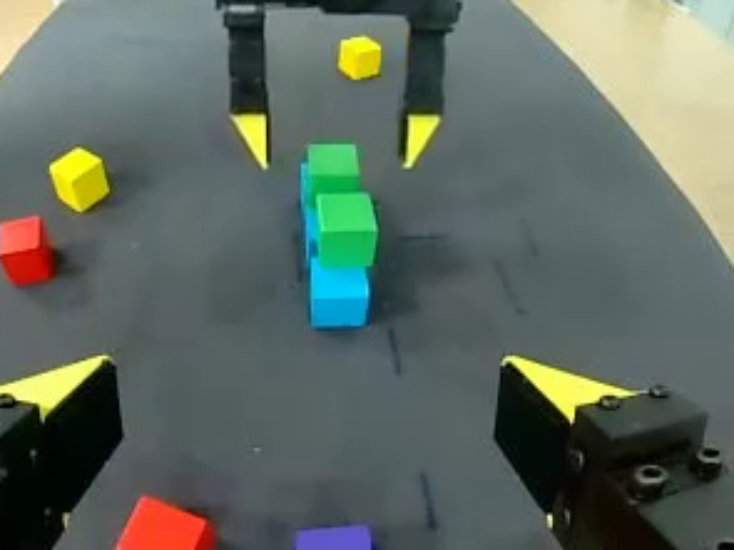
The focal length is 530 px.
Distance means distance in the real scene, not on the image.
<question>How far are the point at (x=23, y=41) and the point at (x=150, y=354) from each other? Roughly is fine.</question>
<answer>269 cm.</answer>
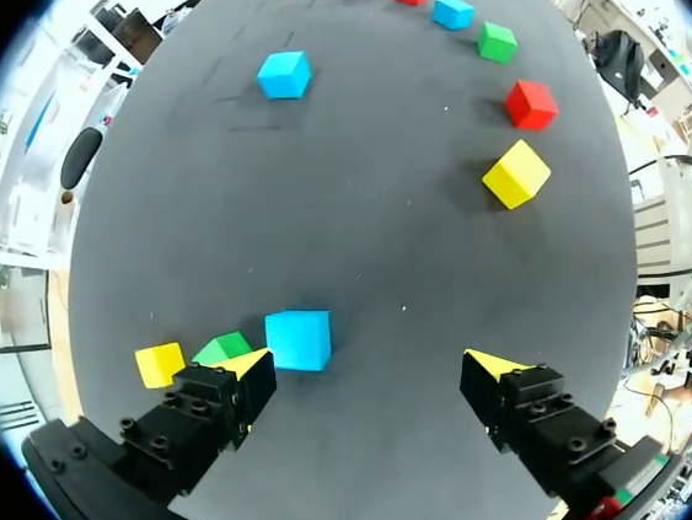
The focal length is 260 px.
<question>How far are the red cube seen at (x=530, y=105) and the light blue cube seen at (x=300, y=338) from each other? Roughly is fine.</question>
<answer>22 cm.</answer>
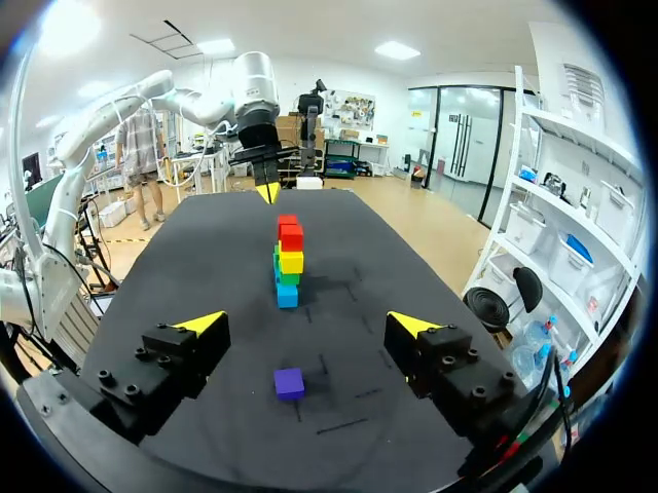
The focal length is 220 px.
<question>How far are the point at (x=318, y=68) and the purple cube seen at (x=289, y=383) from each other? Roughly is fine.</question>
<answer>474 cm.</answer>
